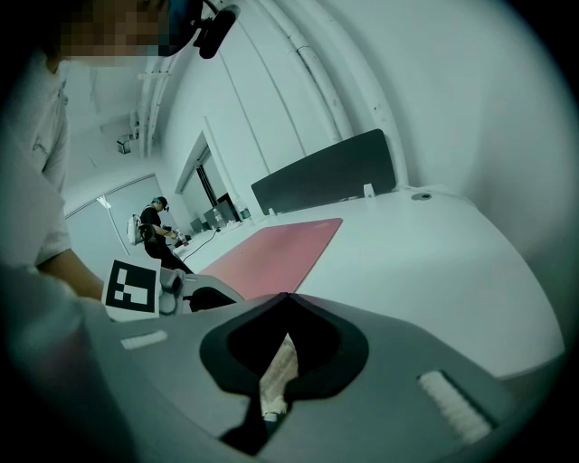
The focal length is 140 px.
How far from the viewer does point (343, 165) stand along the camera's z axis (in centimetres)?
52.5

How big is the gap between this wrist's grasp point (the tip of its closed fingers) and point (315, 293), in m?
0.126

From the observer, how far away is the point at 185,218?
8.279 feet

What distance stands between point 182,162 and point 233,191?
4.318ft

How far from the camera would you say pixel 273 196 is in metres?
0.828

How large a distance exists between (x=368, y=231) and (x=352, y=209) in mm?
194

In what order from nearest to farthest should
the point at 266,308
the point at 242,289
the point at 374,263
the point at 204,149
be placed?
the point at 266,308 < the point at 374,263 < the point at 242,289 < the point at 204,149

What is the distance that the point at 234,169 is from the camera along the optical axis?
3.502 feet

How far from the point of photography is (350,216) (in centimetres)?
43.1

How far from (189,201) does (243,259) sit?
274.6 cm

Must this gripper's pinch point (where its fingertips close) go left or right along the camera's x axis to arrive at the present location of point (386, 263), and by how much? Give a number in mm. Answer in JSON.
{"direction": "right", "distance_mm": 169}

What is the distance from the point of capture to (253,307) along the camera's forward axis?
0.267 feet

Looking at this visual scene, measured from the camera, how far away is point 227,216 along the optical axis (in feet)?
4.179

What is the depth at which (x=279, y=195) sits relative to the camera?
0.801 meters

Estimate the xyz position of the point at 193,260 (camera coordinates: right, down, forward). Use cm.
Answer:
(-56.1, 19.2, 67.6)

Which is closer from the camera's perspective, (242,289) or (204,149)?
(242,289)

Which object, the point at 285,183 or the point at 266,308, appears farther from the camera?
the point at 285,183

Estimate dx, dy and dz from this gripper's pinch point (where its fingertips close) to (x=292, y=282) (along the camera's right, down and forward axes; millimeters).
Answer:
(10, 55, 149)

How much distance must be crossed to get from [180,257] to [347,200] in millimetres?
1263

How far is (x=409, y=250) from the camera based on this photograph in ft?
0.652

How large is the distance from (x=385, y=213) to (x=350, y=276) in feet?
0.827

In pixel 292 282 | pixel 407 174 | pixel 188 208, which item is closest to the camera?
pixel 292 282

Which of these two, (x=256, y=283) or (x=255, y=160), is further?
(x=255, y=160)

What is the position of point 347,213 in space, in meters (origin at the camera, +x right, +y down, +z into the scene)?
(0.200, -0.048, 0.461)

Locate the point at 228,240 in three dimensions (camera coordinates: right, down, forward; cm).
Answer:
(-37.1, 8.0, 76.7)

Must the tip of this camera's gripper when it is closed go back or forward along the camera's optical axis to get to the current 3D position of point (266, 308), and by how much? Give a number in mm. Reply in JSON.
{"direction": "back", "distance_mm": 24}

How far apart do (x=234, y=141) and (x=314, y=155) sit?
74.4 centimetres
